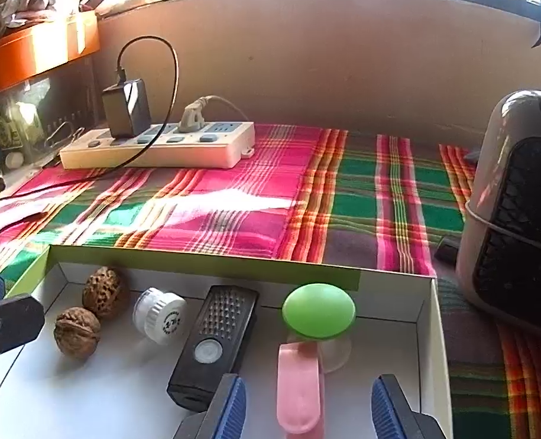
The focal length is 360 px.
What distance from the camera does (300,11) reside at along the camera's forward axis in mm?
444

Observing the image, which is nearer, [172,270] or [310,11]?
[172,270]

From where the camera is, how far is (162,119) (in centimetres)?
58.1

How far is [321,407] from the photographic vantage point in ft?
0.42

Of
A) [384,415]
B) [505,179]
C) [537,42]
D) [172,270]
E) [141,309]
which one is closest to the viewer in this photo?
[384,415]

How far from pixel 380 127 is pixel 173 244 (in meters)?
0.35

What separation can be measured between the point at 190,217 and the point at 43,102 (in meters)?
0.41

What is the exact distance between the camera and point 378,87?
0.46 m

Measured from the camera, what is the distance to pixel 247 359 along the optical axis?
17.1 centimetres

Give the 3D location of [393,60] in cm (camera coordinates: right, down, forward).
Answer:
(15.5, -22.0, 43.6)

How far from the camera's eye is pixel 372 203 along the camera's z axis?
0.30m

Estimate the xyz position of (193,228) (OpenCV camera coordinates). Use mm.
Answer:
(-59, 6, 276)

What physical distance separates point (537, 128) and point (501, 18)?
0.36 meters

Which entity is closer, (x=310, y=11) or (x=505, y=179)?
(x=505, y=179)

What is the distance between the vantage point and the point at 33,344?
186mm

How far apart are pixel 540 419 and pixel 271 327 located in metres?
0.15

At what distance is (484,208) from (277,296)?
4.67 inches

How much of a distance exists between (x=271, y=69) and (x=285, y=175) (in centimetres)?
23.6

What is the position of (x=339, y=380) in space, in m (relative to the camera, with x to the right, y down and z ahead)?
(0.032, 0.075, 0.157)

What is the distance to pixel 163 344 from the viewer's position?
0.17 metres

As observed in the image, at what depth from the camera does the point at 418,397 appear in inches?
5.66

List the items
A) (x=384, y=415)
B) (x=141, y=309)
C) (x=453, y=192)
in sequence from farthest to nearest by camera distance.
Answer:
(x=453, y=192)
(x=141, y=309)
(x=384, y=415)
